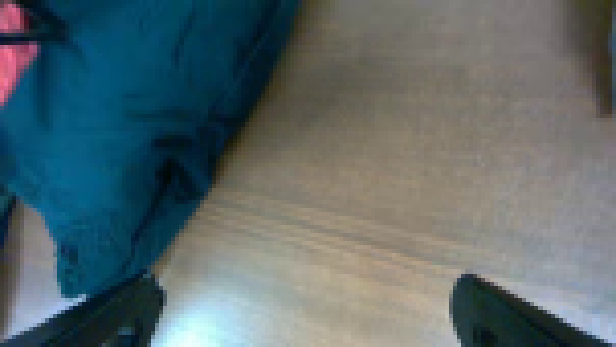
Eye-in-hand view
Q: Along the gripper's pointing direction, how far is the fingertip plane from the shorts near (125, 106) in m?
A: 0.281 meters.
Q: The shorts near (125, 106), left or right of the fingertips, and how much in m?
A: 0.207 meters to the left.
